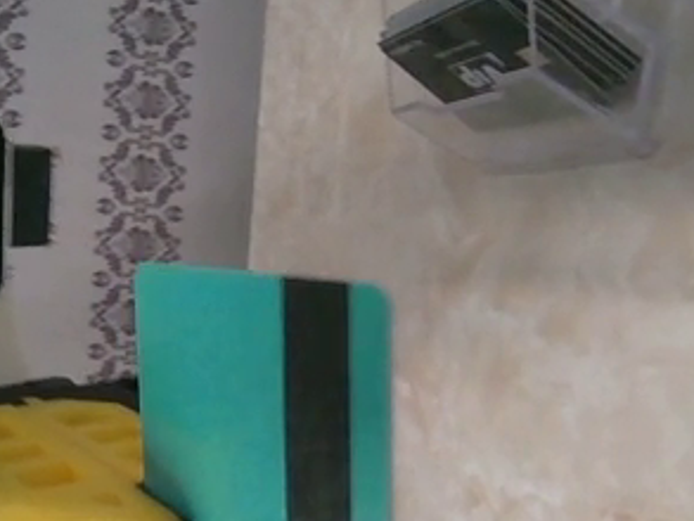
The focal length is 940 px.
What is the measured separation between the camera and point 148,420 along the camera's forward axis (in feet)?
0.457

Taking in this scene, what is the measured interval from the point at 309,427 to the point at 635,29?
0.729 feet

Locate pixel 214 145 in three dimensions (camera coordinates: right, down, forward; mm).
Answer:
(-112, -95, 807)

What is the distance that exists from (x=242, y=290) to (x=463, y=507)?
28.8 cm

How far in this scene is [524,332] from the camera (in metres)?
0.352

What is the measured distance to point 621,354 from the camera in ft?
0.975

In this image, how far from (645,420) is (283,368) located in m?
0.200

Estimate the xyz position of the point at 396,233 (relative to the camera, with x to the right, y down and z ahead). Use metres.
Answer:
(0.025, -0.012, 0.470)

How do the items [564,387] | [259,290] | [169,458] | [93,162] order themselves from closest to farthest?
[259,290] < [169,458] < [564,387] < [93,162]

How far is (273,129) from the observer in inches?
26.96

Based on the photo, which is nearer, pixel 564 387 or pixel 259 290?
pixel 259 290

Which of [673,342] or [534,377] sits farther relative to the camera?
[534,377]

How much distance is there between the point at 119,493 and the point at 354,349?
57 mm

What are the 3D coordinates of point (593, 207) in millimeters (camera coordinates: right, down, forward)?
(84, -17, 321)

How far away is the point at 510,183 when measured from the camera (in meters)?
0.373

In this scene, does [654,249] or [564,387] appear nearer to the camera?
[654,249]

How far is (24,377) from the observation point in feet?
0.689

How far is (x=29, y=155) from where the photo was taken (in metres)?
0.204

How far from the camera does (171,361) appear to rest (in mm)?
133

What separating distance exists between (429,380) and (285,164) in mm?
268

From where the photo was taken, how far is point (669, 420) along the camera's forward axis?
0.274 m

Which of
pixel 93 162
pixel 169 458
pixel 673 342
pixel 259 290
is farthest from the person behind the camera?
pixel 93 162

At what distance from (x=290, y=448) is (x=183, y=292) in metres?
0.028
